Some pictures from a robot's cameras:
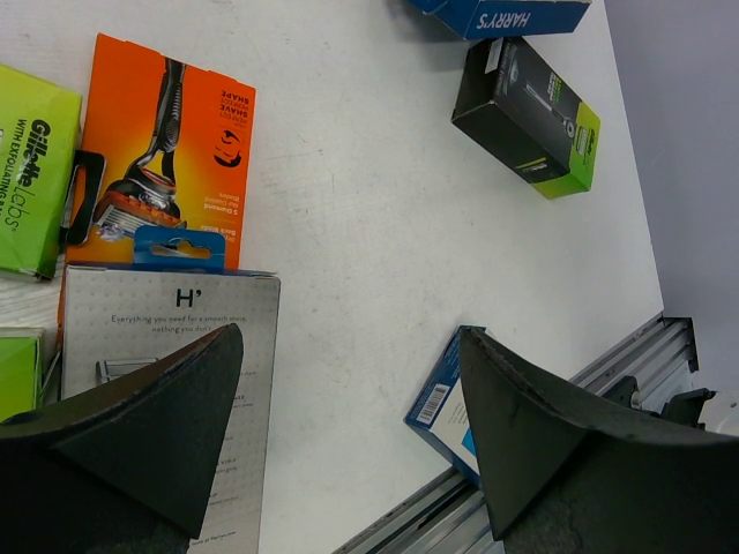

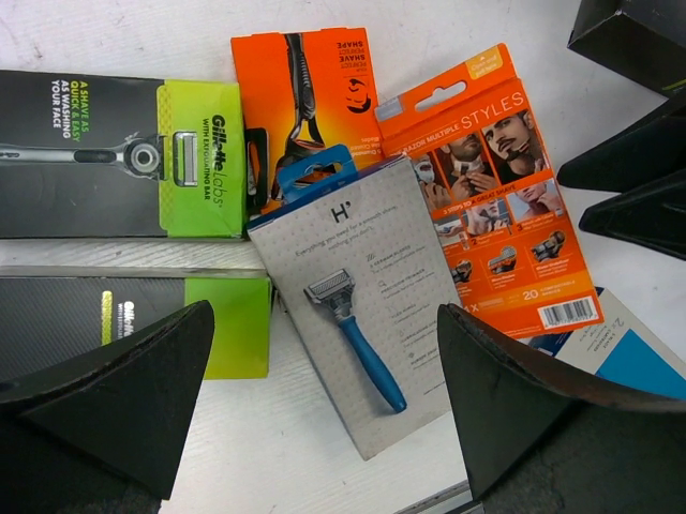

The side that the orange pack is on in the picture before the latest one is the left.
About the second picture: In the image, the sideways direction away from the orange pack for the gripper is left.
